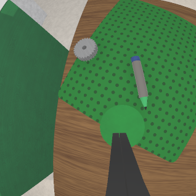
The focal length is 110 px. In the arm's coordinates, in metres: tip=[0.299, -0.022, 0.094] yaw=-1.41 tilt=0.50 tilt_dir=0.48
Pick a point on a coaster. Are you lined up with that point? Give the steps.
Coaster: at (122, 123)
Where the gripper would land: (123, 122)
Gap right in the picture: about -0.001 m
Gap up in the picture: about -0.003 m
Picture right, in the arm's axes = (cos(yaw), sin(yaw)) = (cos(-1.41), sin(-1.41)) = (0.160, -0.987)
Picture up, in the arm's axes = (-sin(yaw), cos(yaw)) = (0.987, 0.160)
Move = gap right * picture right + gap up * picture up = -0.001 * (0.160, -0.987) + (-0.003) * (0.987, 0.160) = (-0.003, 0.001) m
Target = tip + move = (0.299, -0.022) + (-0.003, 0.001) = (0.296, -0.021) m
Distance to move = sqrt((-0.003)^2 + 0.001^2) = 0.003 m
Lined up (within 0.02 m)? 0.003 < 0.02, so yes
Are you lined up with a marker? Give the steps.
Marker: at (140, 80)
Where the gripper would land: (123, 122)
Gap right in the picture: about 0.034 m
Gap up in the picture: about 0.081 m
Picture right, in the arm's axes = (cos(yaw), sin(yaw)) = (cos(-1.41), sin(-1.41)) = (0.160, -0.987)
Picture up, in the arm's axes = (-sin(yaw), cos(yaw)) = (0.987, 0.160)
Move = gap right * picture right + gap up * picture up = 0.034 * (0.160, -0.987) + 0.081 * (0.987, 0.160) = (0.085, -0.021) m
Target = tip + move = (0.299, -0.022) + (0.085, -0.021) = (0.384, -0.043) m
Distance to move = sqrt(0.085^2 + (-0.021)^2) = 0.088 m
Lined up (within 0.02 m)? 0.088 >= 0.02, so no
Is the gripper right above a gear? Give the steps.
Gear: at (87, 52)
Where the gripper would land: (123, 122)
Gap right in the picture: about -0.073 m
Gap up in the picture: about 0.150 m
Picture right, in the arm's axes = (cos(yaw), sin(yaw)) = (cos(-1.41), sin(-1.41)) = (0.160, -0.987)
Picture up, in the arm's axes = (-sin(yaw), cos(yaw)) = (0.987, 0.160)
Move = gap right * picture right + gap up * picture up = -0.073 * (0.160, -0.987) + 0.150 * (0.987, 0.160) = (0.136, 0.096) m
Target = tip + move = (0.299, -0.022) + (0.136, 0.096) = (0.435, 0.074) m
Distance to move = sqrt(0.136^2 + 0.096^2) = 0.166 m
Lined up (within 0.02 m)? 0.166 >= 0.02, so no
